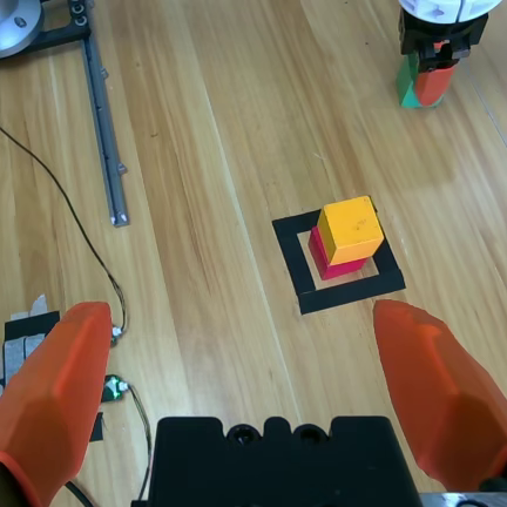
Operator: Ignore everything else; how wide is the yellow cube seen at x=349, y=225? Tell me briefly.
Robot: Looks like 4.8 centimetres.
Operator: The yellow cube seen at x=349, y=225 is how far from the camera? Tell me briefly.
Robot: I'd say 37.2 centimetres.
